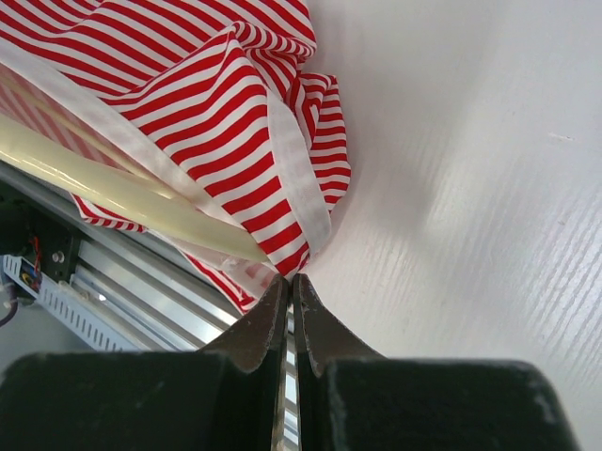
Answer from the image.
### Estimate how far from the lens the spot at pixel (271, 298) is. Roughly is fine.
Approx. 11 cm

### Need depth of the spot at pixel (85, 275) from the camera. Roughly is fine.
Approx. 41 cm

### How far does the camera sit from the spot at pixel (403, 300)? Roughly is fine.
Approx. 25 cm

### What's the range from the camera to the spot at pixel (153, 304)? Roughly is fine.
Approx. 36 cm

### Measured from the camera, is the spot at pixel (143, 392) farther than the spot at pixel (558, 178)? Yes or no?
No

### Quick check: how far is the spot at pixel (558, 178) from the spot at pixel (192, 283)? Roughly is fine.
Approx. 29 cm

